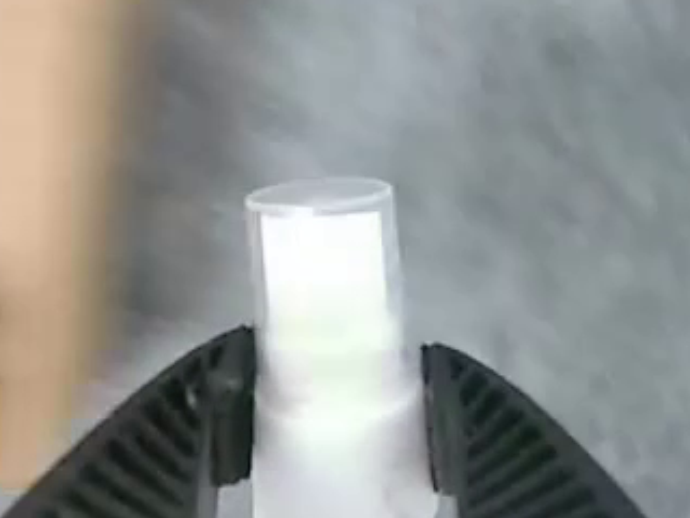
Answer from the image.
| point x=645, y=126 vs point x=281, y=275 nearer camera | Point x=281, y=275. |
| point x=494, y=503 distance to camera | 10.4 centimeters. |
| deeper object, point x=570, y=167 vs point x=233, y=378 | Point x=570, y=167. |
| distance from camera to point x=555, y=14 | 18.5 centimeters. |
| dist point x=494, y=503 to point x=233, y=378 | 3.7 centimeters. |
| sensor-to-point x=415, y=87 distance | 18.6 centimeters. |
